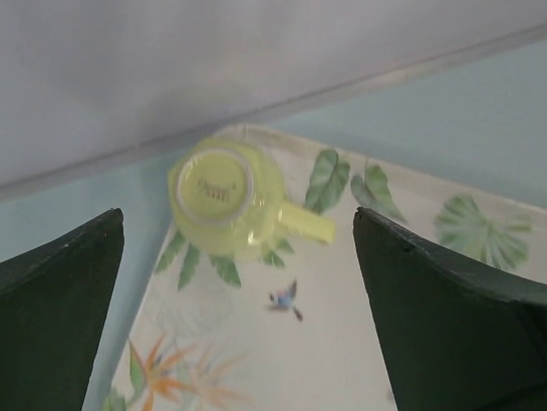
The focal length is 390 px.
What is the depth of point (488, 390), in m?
0.072
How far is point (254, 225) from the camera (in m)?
0.226
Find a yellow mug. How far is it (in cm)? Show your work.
Location: (232, 209)
Endpoints: (204, 251), (282, 174)
Apparent span = √((282 - 204)² + (251 - 174)²) = 110 px
Actual span ≈ 6.4 cm
Distance = focal length × actual span / apparent span = 390 × 6.4 / 110 = 22.7 cm
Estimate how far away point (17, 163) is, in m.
0.328
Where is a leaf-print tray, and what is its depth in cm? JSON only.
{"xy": [272, 335], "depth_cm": 31.1}
